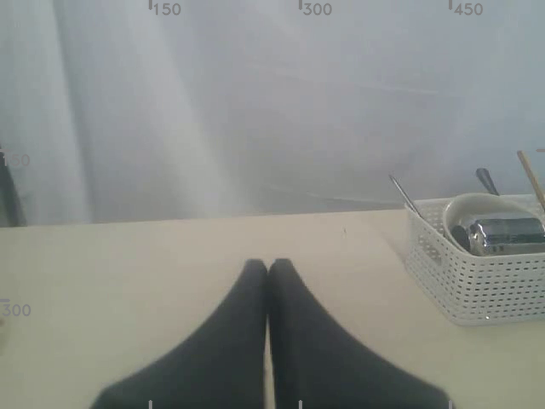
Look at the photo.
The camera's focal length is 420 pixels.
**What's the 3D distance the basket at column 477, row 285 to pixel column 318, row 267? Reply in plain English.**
Between the basket at column 477, row 285 and pixel column 318, row 267, the distance is 20.4cm.

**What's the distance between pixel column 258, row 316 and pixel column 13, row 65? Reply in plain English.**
distance from pixel column 258, row 316 to pixel column 13, row 65 is roughly 74.1cm

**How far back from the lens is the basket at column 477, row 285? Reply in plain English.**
The basket at column 477, row 285 appears at a camera distance of 43.0cm.

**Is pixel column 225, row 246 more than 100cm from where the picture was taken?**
No.

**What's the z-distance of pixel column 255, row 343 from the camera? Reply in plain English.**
The distance from the camera to pixel column 255, row 343 is 7.3cm.

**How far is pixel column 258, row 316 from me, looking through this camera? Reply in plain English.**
The camera is separated from pixel column 258, row 316 by 8.5cm.

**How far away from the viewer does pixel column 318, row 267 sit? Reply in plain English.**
In camera coordinates, pixel column 318, row 267 has a depth of 57.2cm.

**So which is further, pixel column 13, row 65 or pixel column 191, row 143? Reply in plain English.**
Comparing pixel column 191, row 143 and pixel column 13, row 65, the more distant object is pixel column 191, row 143.

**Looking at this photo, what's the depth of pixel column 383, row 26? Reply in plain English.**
Pixel column 383, row 26 appears at a camera distance of 73.1cm.

